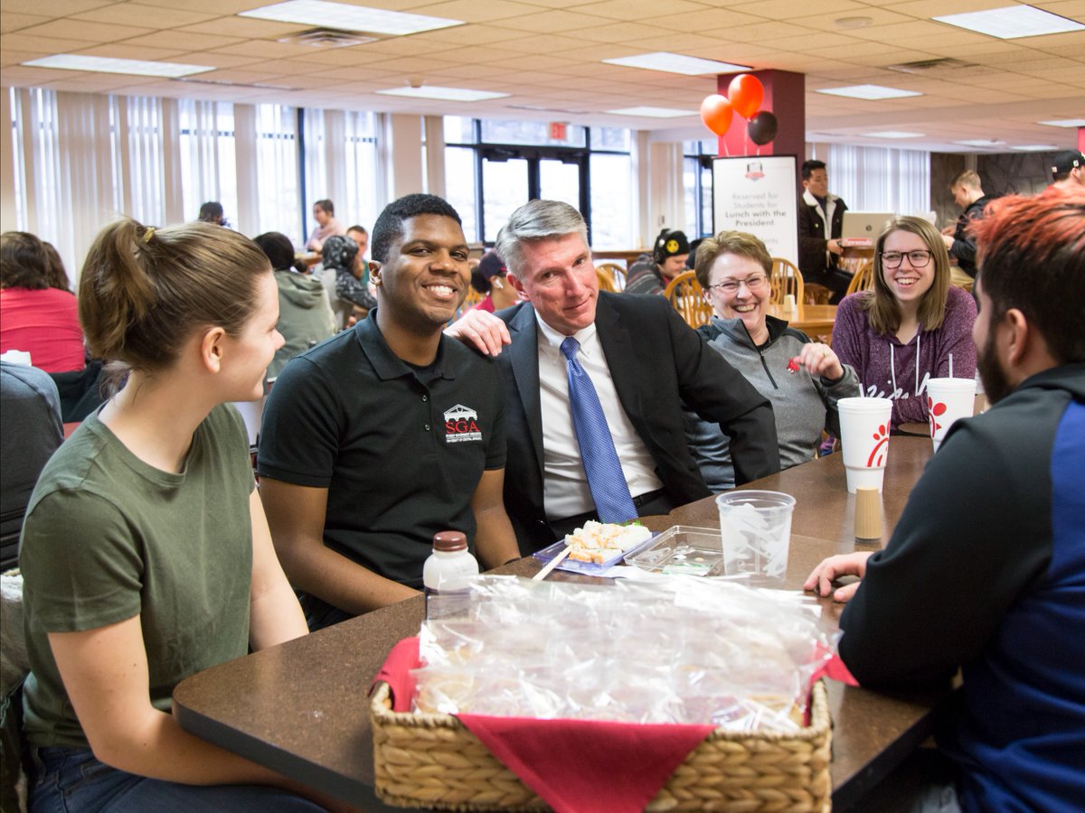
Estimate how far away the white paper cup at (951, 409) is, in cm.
216.8
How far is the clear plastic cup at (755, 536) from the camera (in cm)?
152.5
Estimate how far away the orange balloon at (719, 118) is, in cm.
852.3
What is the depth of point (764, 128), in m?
8.555
